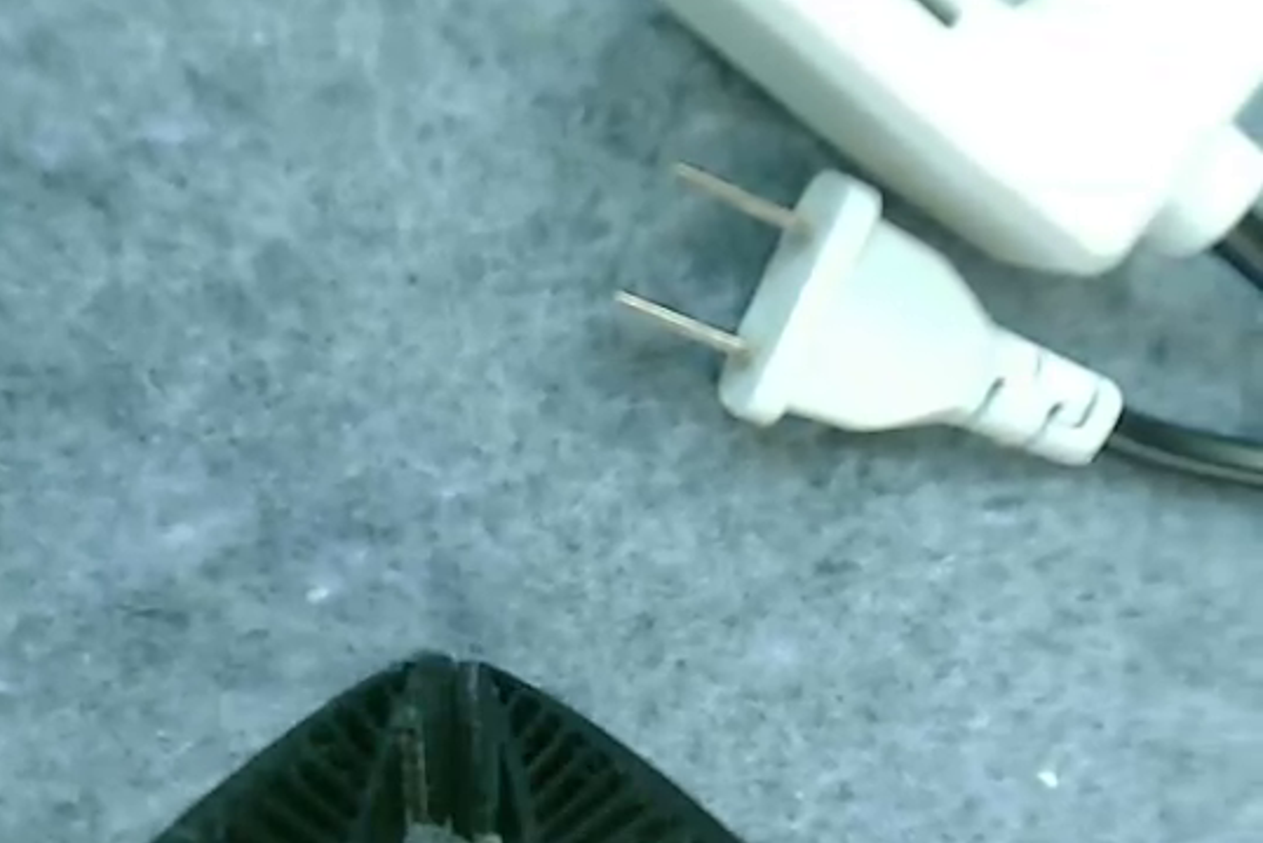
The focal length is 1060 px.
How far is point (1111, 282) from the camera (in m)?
0.11
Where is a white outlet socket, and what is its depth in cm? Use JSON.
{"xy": [984, 57], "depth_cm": 8.6}
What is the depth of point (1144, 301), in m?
0.11
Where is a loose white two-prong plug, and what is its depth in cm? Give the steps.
Pixel: (862, 339)
Opposite edges: (802, 417), (935, 253)
Span in the image = √((935 − 802)² + (417 − 253)²) = 211 px
Real span ≈ 1.9 cm
Depth = focal length × real span ÷ span in the image = 1060 × 1.9 ÷ 211 = 9.5 cm
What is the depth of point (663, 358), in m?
0.11
